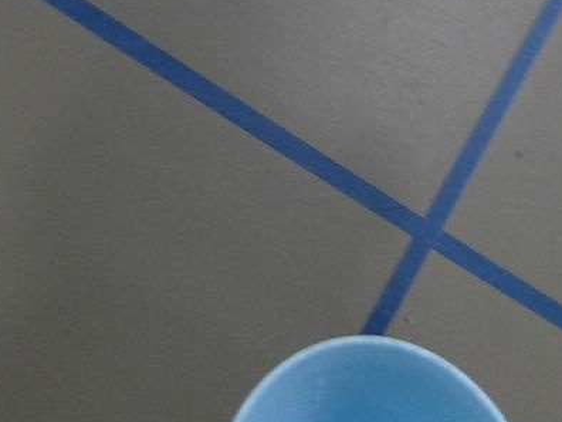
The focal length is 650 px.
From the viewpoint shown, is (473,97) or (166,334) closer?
(166,334)

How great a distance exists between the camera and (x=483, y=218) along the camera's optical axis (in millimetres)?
293

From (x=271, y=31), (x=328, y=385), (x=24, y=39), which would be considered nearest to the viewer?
(x=328, y=385)

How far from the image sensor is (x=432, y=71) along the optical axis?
0.292 metres

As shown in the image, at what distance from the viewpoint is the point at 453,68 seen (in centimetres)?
29.5

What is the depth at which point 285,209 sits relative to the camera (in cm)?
27.4

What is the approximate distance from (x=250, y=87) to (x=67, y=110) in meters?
0.074

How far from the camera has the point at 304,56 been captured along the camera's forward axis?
280 mm

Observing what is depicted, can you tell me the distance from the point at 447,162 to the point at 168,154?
0.123 m

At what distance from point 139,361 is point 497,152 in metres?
0.179

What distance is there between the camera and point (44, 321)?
9.95 inches

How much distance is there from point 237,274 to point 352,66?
0.103 metres

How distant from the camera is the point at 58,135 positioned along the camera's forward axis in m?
0.257

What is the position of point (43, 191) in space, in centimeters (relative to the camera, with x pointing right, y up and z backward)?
(-9.1, 0.8, -25.5)

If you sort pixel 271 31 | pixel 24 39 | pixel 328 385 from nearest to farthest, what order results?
pixel 328 385
pixel 24 39
pixel 271 31

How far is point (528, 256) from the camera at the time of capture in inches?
11.70

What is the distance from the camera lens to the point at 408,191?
0.286 meters

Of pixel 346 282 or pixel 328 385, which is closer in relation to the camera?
pixel 328 385

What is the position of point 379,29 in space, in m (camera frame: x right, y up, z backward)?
(0.044, 0.082, -0.288)

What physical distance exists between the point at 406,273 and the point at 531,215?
68mm

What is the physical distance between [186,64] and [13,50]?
0.066m

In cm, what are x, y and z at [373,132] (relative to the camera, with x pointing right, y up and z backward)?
(4.1, 3.4, -28.5)

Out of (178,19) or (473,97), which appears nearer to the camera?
(178,19)
